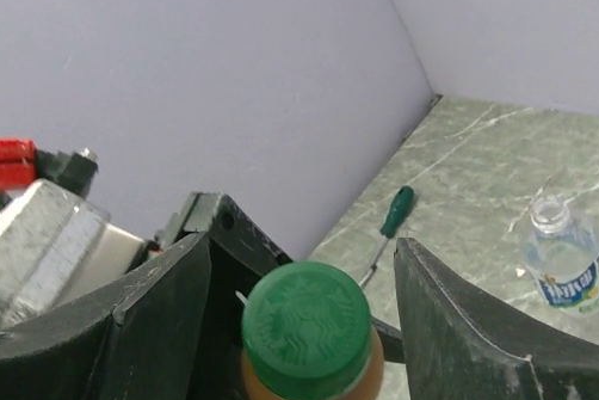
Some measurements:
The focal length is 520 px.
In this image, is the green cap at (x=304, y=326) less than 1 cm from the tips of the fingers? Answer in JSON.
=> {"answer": false}
